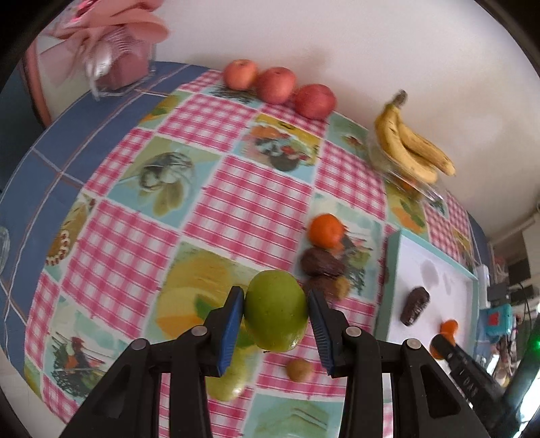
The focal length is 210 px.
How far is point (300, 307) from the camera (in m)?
0.11
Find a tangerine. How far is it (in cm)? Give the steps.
Pixel: (327, 230)
Edge pixels: (311, 222), (340, 240)
Apparent span = sqrt((340 - 311)^2 + (240 - 222)^2) = 34 px
True span: about 3.9 cm
Distance from the camera = focal length * true span / apparent span = 210 * 3.9 / 34 = 24.1 cm
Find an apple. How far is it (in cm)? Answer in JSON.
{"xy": [274, 87], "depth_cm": 29.9}
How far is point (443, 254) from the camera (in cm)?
26.5
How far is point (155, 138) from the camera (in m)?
0.24
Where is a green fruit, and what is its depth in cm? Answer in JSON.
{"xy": [276, 303], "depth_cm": 10.5}
